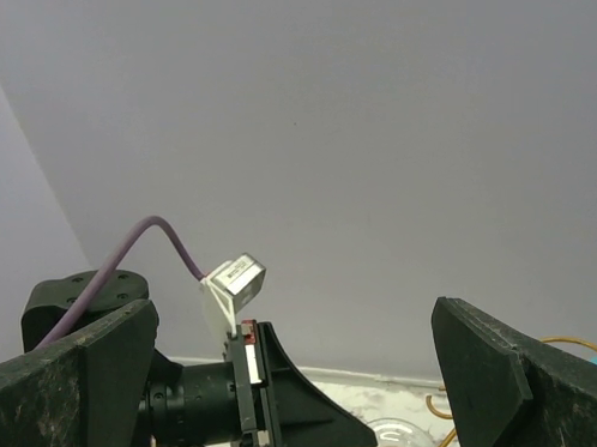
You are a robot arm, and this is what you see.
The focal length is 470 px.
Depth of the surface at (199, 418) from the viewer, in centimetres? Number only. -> 30.8
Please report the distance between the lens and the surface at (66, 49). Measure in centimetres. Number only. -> 82.5
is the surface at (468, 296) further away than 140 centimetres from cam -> No
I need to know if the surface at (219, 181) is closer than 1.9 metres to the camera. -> Yes
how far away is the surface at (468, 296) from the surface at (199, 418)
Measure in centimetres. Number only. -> 57.1
